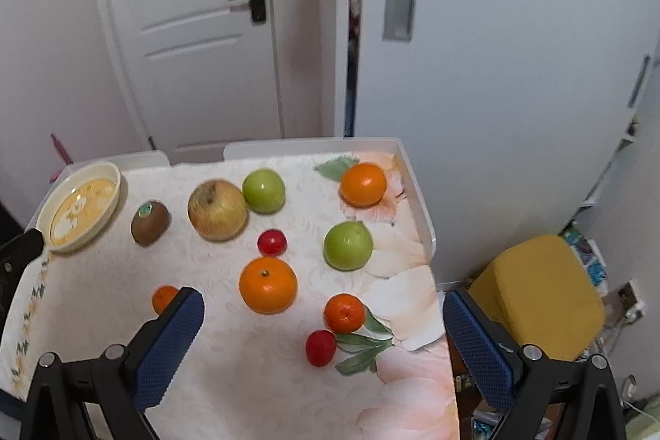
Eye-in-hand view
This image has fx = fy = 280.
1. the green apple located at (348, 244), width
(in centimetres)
5.1 cm
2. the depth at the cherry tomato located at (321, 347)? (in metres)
0.224 m
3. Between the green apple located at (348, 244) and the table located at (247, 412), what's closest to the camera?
The table
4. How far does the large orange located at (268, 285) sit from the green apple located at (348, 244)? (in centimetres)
8.8 cm
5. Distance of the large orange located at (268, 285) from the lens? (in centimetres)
24.6 cm
